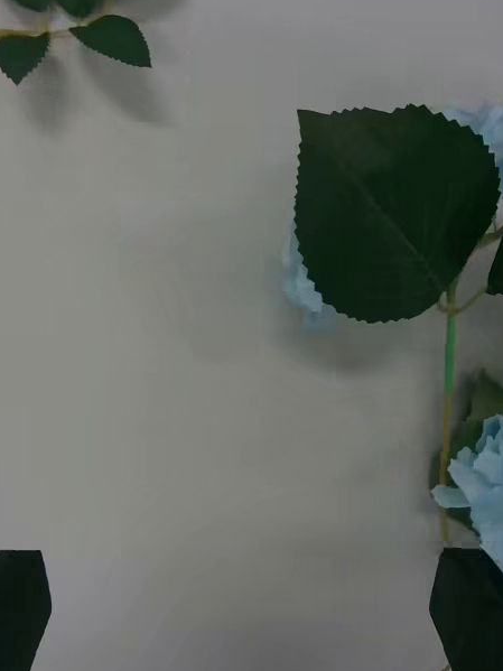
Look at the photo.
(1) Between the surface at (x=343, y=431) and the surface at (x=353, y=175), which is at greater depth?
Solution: Looks like the surface at (x=343, y=431).
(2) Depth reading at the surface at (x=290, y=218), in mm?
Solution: Maybe 275 millimetres.
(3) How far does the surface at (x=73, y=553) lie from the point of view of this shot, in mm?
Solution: Maybe 251 millimetres.
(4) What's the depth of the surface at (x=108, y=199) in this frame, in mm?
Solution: It's roughly 255 millimetres from the lens.
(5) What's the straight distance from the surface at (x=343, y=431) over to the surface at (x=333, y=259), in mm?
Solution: Just about 129 millimetres.
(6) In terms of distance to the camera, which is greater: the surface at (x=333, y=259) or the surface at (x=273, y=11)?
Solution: It's the surface at (x=273, y=11).
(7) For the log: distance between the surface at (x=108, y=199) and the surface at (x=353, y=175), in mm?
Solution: It's about 148 millimetres.
